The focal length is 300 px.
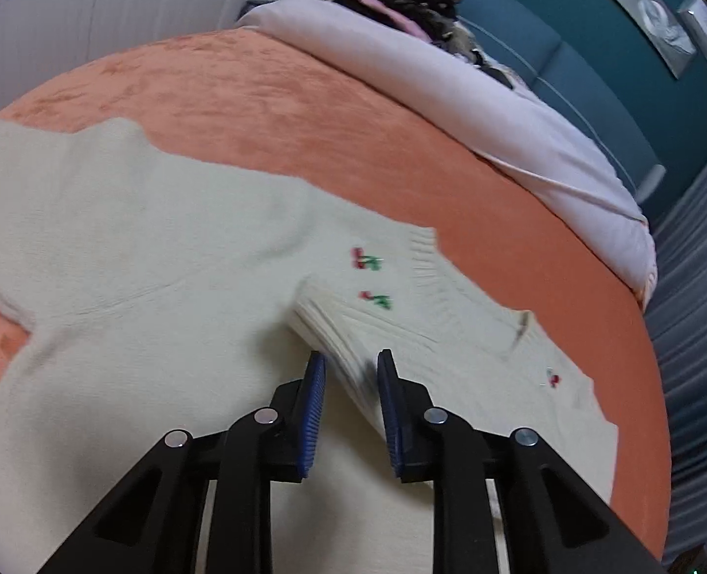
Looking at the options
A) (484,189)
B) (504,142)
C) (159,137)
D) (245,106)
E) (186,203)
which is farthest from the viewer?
(504,142)

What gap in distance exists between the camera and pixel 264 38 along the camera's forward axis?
44.8 cm

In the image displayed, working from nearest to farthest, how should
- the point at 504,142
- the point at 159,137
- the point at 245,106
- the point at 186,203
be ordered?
the point at 186,203 → the point at 159,137 → the point at 245,106 → the point at 504,142

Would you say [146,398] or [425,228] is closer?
[146,398]

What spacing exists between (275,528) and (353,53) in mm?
680

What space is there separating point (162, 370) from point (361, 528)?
4.50 inches

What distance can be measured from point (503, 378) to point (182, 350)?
0.691 ft

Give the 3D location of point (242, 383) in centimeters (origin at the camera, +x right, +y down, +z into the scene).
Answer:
(-4.9, 4.2, 12.2)

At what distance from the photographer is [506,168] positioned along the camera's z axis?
581mm

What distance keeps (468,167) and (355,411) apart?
1.562 ft

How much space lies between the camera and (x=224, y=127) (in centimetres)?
23.7

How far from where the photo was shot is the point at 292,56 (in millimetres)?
437

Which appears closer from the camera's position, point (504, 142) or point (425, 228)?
point (425, 228)

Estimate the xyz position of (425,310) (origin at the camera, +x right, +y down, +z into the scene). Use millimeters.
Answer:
(50, 16, 203)

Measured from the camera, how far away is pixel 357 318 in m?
0.157

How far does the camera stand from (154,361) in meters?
0.107

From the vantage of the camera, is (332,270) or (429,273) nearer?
(332,270)

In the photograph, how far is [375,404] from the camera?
4.66 inches

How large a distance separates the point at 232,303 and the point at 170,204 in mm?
74

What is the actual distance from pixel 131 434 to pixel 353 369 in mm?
98

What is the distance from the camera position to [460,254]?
11.54 inches

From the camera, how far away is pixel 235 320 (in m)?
0.136

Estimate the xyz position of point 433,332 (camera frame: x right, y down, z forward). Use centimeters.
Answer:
(5.3, 3.0, 19.4)
